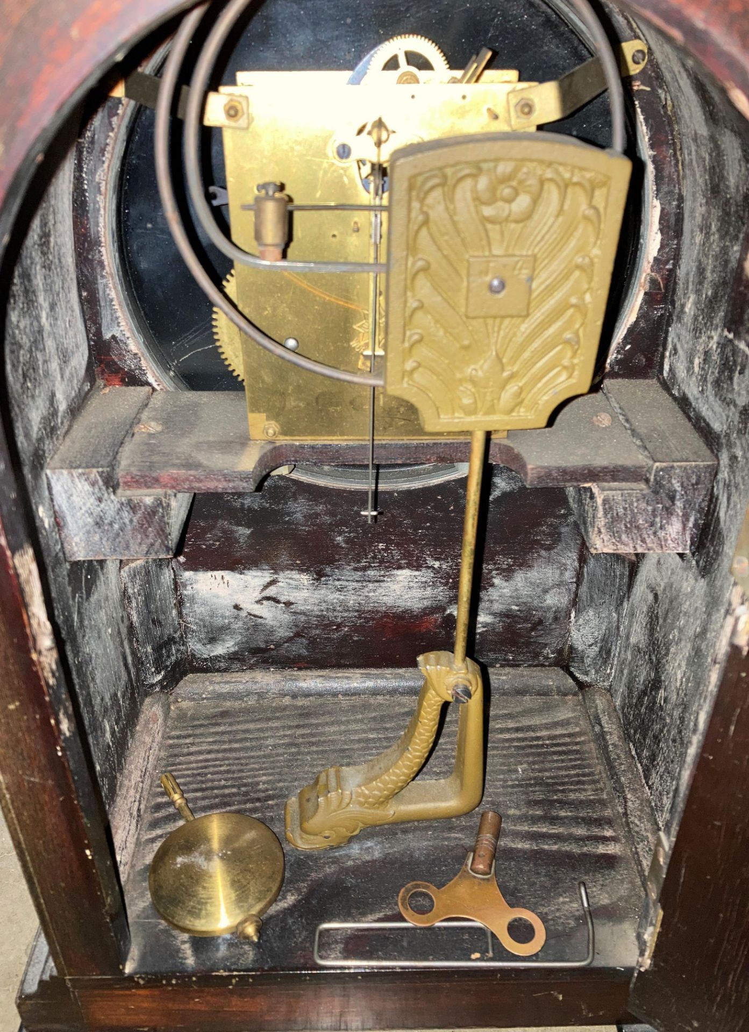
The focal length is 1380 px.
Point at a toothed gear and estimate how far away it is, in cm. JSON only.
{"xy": [229, 332], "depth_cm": 50.0}
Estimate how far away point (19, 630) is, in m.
0.420
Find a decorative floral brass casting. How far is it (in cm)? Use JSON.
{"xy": [499, 276], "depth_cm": 39.1}
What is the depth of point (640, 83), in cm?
47.0
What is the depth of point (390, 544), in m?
0.574
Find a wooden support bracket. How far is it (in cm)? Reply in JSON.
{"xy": [218, 452], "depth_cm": 47.3}
